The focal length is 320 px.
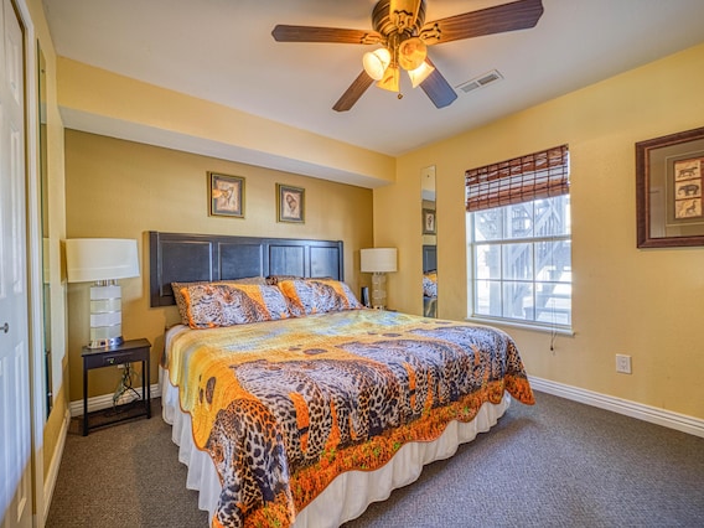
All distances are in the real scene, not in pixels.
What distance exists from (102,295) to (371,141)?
298 cm

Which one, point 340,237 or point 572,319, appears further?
point 340,237

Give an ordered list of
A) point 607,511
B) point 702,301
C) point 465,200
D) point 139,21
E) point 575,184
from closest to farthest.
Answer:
point 607,511, point 139,21, point 702,301, point 575,184, point 465,200

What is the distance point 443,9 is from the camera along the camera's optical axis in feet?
5.85

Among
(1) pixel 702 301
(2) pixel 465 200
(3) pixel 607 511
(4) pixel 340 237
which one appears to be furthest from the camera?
(4) pixel 340 237

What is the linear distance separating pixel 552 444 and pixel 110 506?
2553 mm

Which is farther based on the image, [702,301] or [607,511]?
[702,301]

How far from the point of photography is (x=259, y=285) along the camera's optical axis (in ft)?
9.98

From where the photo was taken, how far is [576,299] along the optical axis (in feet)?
9.06

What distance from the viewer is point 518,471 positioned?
1844mm

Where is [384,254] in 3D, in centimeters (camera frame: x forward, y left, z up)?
(410, -41, 12)

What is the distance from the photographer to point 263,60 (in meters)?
2.21

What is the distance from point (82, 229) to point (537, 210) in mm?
3949

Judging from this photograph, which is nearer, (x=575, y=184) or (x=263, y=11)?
(x=263, y=11)

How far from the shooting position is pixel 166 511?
1.54 metres

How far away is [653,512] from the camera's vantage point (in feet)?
5.06

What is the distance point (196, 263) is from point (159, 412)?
4.26ft

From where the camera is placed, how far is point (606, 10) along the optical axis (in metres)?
1.82

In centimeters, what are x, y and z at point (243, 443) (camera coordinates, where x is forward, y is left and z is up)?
(117, 39, -65)

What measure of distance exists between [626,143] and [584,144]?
0.28 meters

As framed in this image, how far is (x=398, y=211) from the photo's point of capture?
4.29 metres

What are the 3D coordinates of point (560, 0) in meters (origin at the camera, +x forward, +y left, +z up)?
(1.74, -1.11, 1.41)

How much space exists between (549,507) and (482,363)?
0.77 meters
